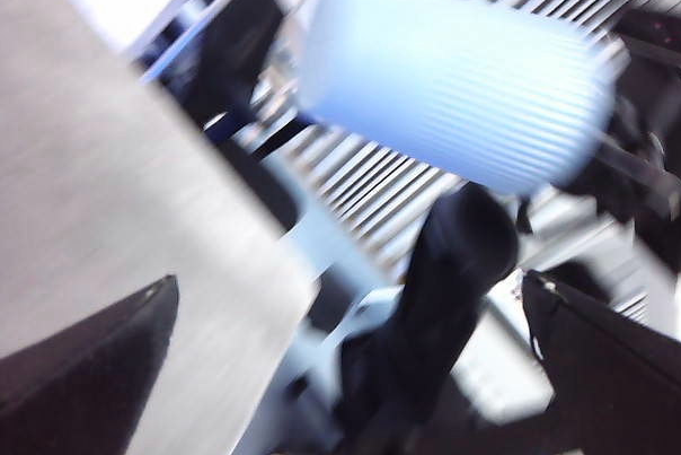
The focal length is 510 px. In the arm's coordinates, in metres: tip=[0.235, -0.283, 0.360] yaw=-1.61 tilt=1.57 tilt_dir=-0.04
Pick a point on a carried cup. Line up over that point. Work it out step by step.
Carried cup: pixel (456, 84)
Going straight down, the gripper lands: below the picture
Offset right in the picture ≈ 0.002 m
Offset up in the picture ≈ 0.092 m
Picture right, in the arm's axes = (cos(yaw), sin(yaw)) = (cos(-1.61), sin(-1.61)) = (-0.039, -0.999)
Picture up, in the arm's axes = (-sin(yaw), cos(yaw)) = (0.999, -0.039)
Move = offset right · picture right + offset up · picture up = 0.002 · (-0.039, -0.999) + 0.092 · (0.999, -0.039) = (0.092, -0.006) m
Goal = tip + move = (0.235, -0.283) + (0.092, -0.006) = (0.327, -0.289) m
Length of the move = √(0.092² + (-0.006)²) = 0.092 m
Lined up before the move (within 0.02 m)? 0.092 ≥ 0.02, so no
